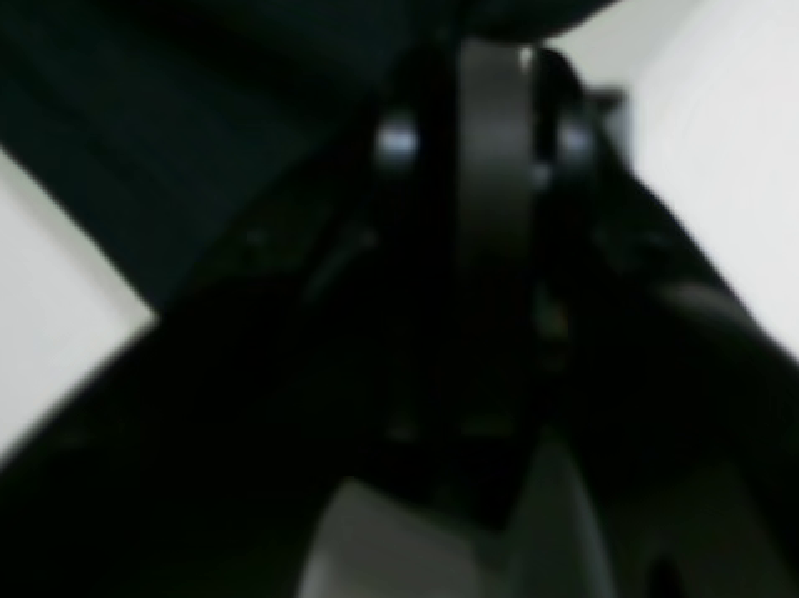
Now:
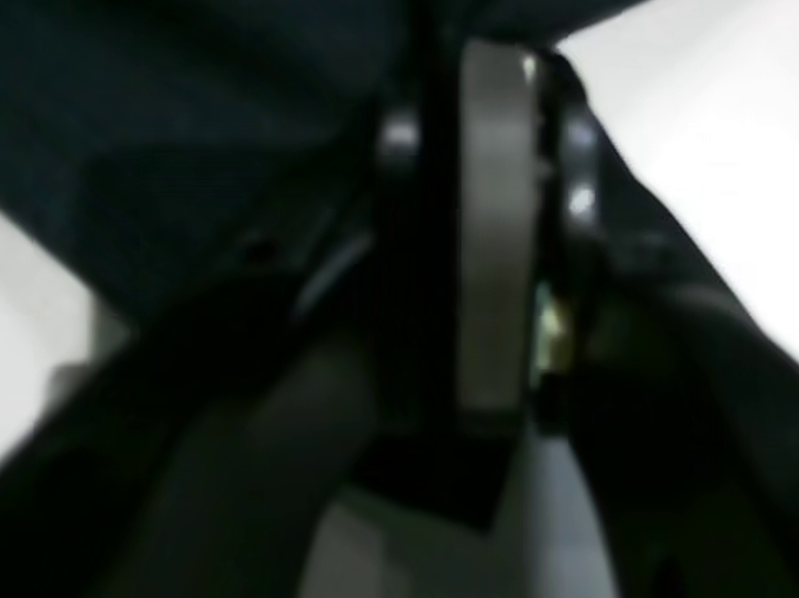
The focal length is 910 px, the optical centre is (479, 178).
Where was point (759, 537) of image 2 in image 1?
on the gripper
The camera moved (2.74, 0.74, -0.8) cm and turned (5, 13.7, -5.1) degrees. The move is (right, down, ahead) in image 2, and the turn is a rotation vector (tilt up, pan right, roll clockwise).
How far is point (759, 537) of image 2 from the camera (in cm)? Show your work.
In image 1: it moves with the camera, so can't triangulate
Depth ≈ 6.0 cm
